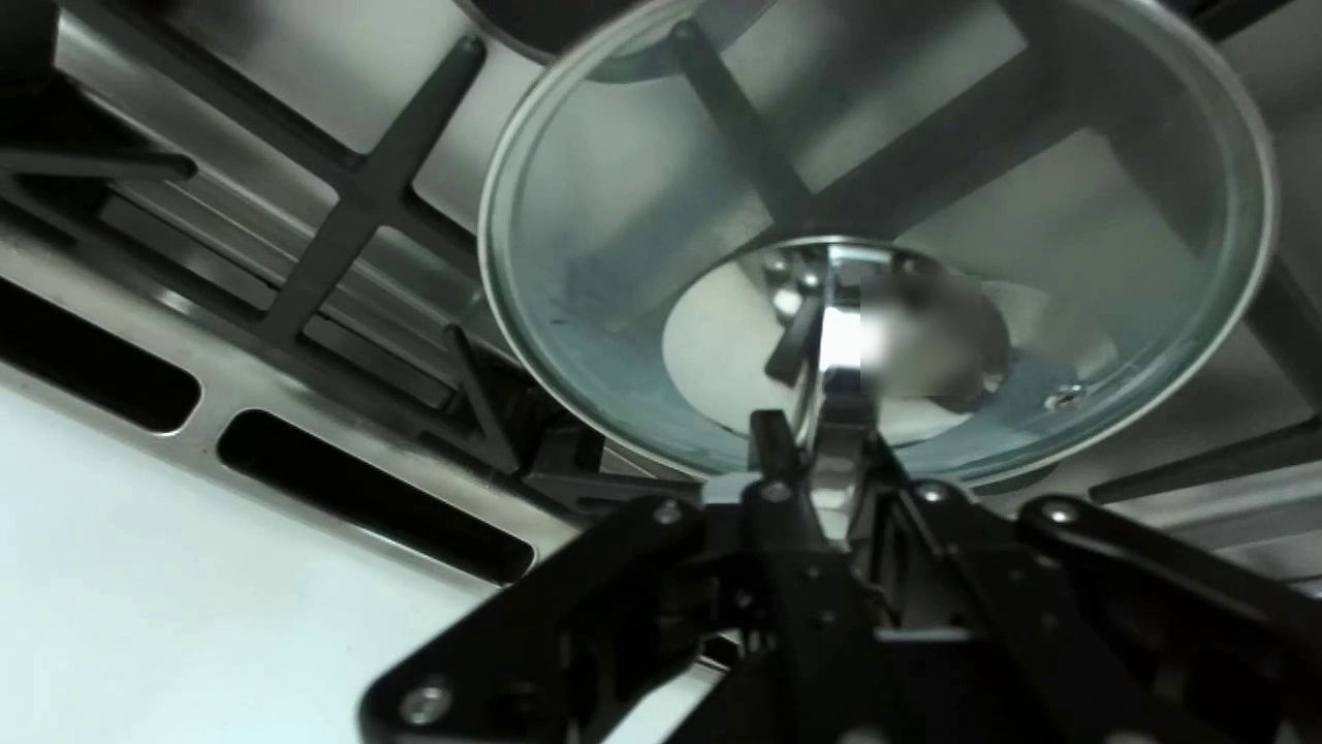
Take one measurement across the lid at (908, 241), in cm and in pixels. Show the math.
Actual size: about 16.6 cm
Endpoints: (480, 241), (1271, 241)
Size in pixels = 1271 - 480 = 791 px
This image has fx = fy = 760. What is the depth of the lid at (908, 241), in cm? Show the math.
Distance = focal length * actual size / size in pixels = 760 * 16.6 / 791 = 15.9 cm
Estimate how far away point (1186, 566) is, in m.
0.105
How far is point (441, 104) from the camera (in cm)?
18.6
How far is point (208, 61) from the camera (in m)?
0.188
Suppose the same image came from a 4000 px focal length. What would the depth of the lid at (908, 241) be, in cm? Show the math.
Distance = focal length * actual size / size in pixels = 4000 * 16.6 / 791 = 83.9 cm
